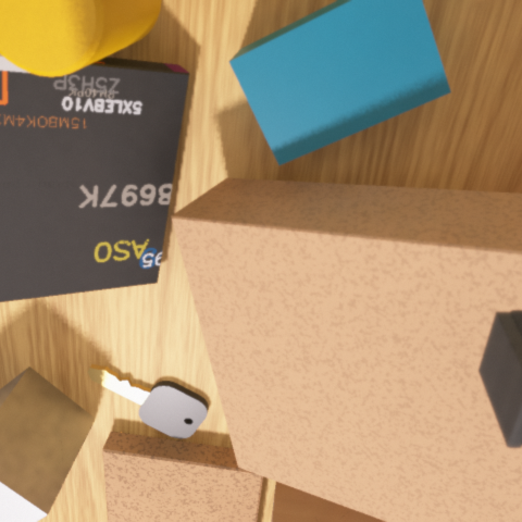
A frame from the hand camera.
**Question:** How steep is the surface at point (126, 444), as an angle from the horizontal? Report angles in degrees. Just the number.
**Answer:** 90

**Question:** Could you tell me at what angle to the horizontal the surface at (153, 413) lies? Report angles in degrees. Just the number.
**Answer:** 0

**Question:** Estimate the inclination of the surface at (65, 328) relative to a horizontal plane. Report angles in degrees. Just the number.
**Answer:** 0

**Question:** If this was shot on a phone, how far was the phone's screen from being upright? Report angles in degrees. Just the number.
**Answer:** 60

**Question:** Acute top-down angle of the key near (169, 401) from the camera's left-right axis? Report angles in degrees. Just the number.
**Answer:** 32

